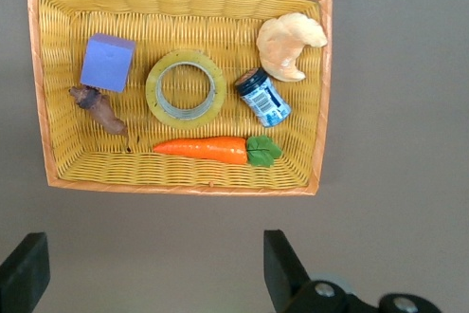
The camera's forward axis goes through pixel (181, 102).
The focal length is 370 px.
(1) Determine where the tape lies with respect to the gripper's fingertips, reporting x, y, z in metres with camera axes x right, y up, z backward.
Solution: (0.006, 0.038, -0.360)
